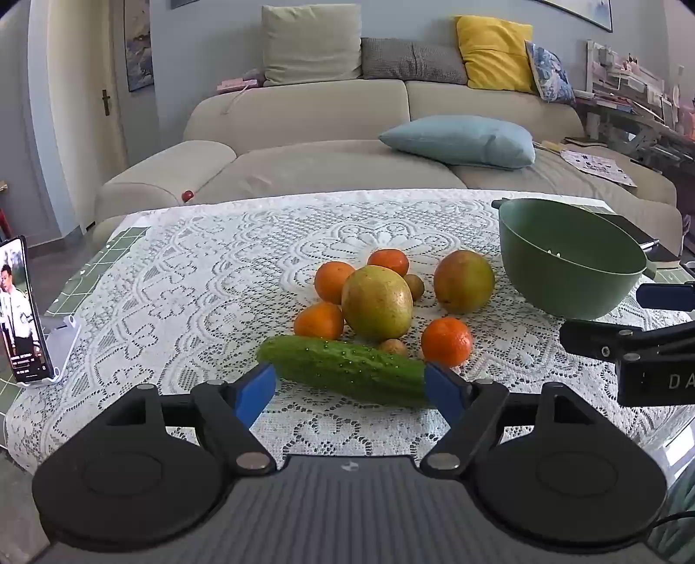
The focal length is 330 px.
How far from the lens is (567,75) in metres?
1.21

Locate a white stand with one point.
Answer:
(64, 345)

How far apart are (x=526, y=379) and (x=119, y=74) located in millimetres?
3284

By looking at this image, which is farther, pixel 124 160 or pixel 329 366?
pixel 124 160

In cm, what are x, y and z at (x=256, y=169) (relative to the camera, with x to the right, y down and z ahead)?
(-26.0, -33.9, 84.7)

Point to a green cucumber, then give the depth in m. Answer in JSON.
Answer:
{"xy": [347, 369], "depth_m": 0.228}

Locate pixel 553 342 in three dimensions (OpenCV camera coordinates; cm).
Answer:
(20.4, 5.3, 27.5)

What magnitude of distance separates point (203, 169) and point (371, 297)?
3.020 feet

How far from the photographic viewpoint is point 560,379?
9.39 inches

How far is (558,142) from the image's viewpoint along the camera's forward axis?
125.3 cm

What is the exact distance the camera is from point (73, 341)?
0.29 meters

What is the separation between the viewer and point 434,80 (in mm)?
1197

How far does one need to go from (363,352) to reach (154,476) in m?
0.19

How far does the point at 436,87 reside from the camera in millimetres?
1191

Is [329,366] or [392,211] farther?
[392,211]

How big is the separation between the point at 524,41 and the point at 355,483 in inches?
72.11

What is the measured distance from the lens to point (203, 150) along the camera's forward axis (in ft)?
3.40

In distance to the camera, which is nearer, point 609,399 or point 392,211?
point 609,399

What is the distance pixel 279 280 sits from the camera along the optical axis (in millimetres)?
388
